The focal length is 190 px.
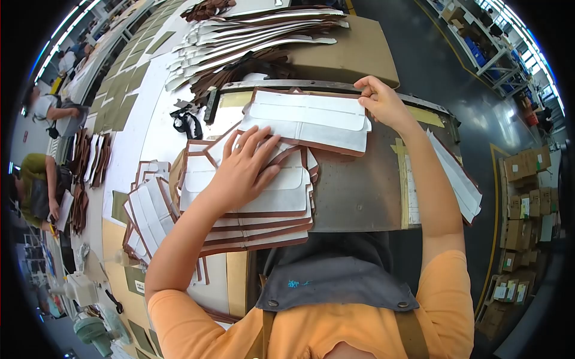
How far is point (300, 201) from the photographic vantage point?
304 millimetres

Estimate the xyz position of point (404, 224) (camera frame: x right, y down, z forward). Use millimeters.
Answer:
(223, 76, 308)

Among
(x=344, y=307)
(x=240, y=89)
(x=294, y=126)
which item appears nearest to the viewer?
(x=344, y=307)

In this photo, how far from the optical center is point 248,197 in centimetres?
26.8

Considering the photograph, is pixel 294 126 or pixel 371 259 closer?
pixel 294 126

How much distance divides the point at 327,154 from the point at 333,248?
0.27m

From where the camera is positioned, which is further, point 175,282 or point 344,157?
point 344,157

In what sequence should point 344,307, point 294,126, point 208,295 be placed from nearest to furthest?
1. point 344,307
2. point 294,126
3. point 208,295

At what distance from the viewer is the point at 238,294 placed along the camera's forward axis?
41.4 centimetres

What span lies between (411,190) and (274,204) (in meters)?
0.27

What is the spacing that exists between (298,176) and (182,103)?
0.51m

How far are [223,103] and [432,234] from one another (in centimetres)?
48.3

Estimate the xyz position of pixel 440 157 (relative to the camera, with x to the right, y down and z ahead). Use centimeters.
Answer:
(34.5, -6.5, 32.0)

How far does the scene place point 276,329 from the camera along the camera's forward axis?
0.17 m

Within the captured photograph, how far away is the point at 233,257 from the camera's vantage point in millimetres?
428

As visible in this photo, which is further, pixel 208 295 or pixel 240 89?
pixel 208 295

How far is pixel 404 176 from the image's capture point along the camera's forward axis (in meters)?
0.32

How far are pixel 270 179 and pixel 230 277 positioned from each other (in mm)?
310

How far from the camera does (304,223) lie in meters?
0.31

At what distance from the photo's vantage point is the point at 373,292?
0.636ft

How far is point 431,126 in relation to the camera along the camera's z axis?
338 millimetres

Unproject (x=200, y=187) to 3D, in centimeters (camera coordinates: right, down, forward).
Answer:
(-16.4, 0.2, 30.3)

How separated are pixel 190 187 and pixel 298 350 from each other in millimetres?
308
